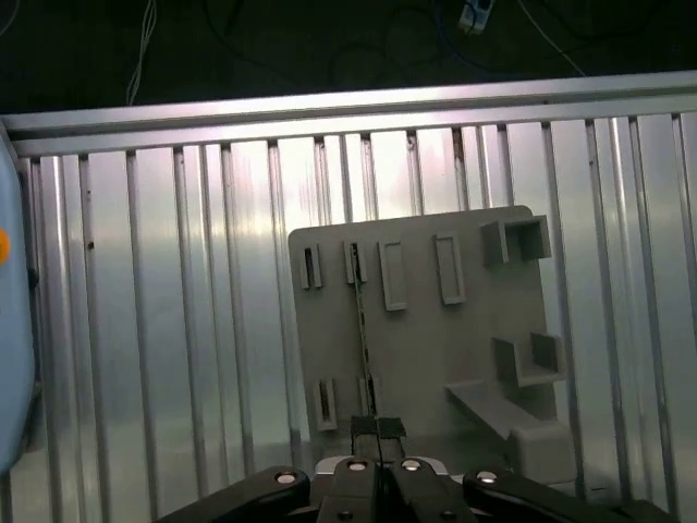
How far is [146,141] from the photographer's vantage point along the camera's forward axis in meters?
0.361

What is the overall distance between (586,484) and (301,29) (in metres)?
1.240

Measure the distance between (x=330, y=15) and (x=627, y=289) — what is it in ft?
3.753

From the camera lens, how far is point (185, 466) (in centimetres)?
35.3

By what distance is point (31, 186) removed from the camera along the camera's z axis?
0.357 metres

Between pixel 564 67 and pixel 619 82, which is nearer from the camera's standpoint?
pixel 619 82

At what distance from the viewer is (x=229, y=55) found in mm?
1195

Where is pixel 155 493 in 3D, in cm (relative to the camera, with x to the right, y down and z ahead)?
(-15.8, 18.6, 35.3)

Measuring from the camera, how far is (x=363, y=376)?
0.351m

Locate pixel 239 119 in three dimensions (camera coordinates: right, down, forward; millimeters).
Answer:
(-92, -127, 369)

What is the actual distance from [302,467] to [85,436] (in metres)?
0.180

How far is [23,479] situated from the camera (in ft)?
1.140

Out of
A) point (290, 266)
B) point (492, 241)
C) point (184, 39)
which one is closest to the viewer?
point (492, 241)

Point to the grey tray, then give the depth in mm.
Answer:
(436, 349), 356 mm

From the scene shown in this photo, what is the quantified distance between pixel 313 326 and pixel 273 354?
0.136 feet

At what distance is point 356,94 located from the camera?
0.369 meters

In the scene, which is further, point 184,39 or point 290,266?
point 184,39

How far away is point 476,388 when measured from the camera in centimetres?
34.8
